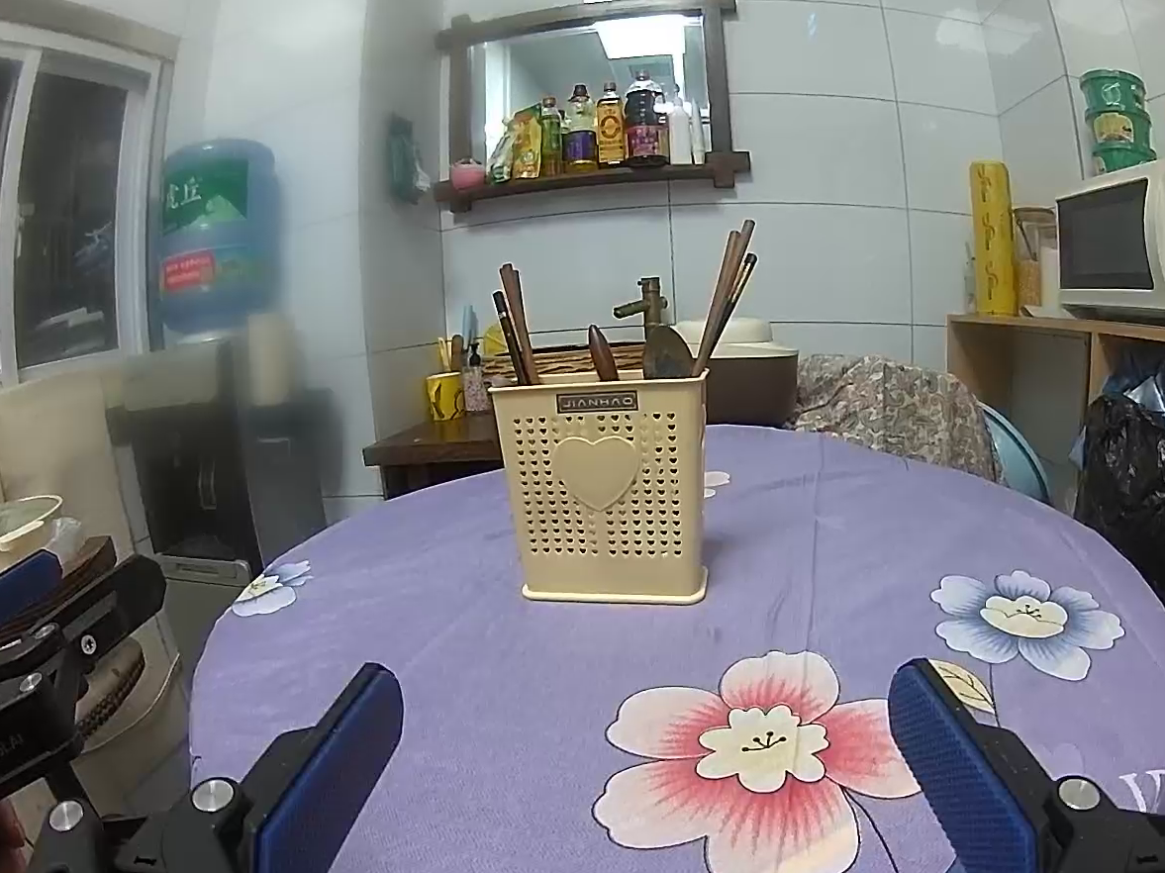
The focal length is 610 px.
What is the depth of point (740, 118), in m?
1.272
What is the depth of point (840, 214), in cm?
131.9
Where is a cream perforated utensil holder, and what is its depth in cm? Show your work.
Pixel: (602, 459)
Edges: (509, 488), (703, 487)
Size in the image = √((703 - 509)² + (488 - 487)²) = 194 px
Physical size ≈ 13.1 cm
Distance = focal length × physical size / size in the image = 610 × 13.1 / 194 = 41.2 cm
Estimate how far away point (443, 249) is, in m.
1.428
